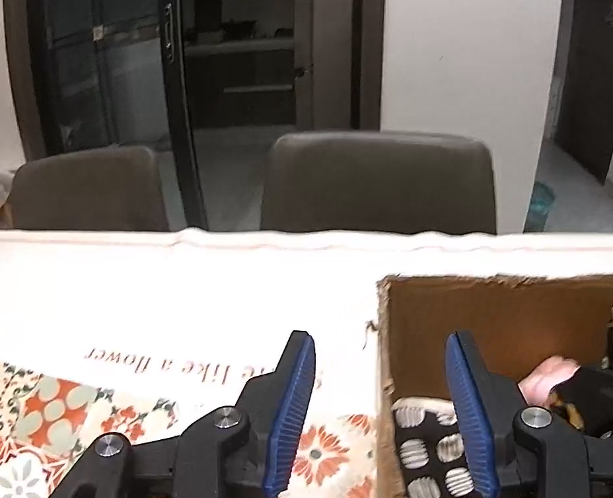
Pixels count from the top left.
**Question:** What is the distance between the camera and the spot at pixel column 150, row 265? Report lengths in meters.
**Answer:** 0.55 meters

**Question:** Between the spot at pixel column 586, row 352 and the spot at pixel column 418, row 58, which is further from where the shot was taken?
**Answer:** the spot at pixel column 418, row 58

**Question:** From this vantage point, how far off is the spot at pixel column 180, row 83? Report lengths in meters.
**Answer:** 1.38 meters

